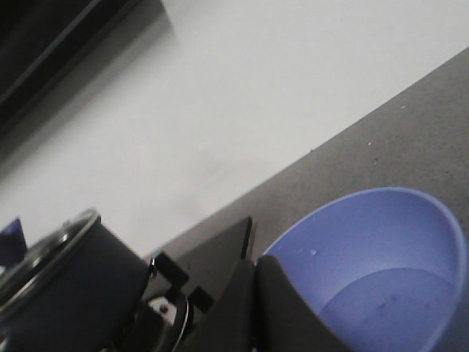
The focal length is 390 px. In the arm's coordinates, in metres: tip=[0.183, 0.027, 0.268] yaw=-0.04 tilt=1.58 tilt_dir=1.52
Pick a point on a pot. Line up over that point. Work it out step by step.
Pot: pixel (55, 300)
Going straight down, the gripper lands: below the image
Gap right in the image ≈ -0.214 m
Gap up in the image ≈ 0.178 m
Image right, in the arm's axes = (cos(yaw), sin(yaw)) = (cos(-0.04), sin(-0.04)) = (0.999, -0.040)
Image up, in the arm's axes = (-sin(yaw), cos(yaw)) = (0.040, 0.999)
Move = gap right × image right + gap up × image up = -0.214 × (0.999, -0.040) + 0.178 × (0.040, 0.999) = (-0.207, 0.186) m
New position = tip + move = (0.183, 0.027) + (-0.207, 0.186) = (-0.024, 0.213) m
Distance to move = √((-0.207)² + 0.186²) = 0.278 m
Lined up to begin with (within 0.02 m)? 0.278 ≥ 0.02, so no
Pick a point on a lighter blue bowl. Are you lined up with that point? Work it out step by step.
Lighter blue bowl: pixel (381, 284)
Going straight down, the gripper lands: below the image
Gap right in the image ≈ 0.010 m
Gap up in the image ≈ 0.127 m
Image right, in the arm's axes = (cos(yaw), sin(yaw)) = (cos(-0.04), sin(-0.04)) = (0.999, -0.040)
Image up, in the arm's axes = (-sin(yaw), cos(yaw)) = (0.040, 0.999)
Move = gap right × image right + gap up × image up = 0.010 × (0.999, -0.040) + 0.127 × (0.040, 0.999) = (0.015, 0.126) m
New position = tip + move = (0.183, 0.027) + (0.015, 0.126) = (0.198, 0.153) m
Distance to move = √(0.015² + 0.126²) = 0.127 m
Lined up (within 0.02 m)? 0.127 ≥ 0.02, so no
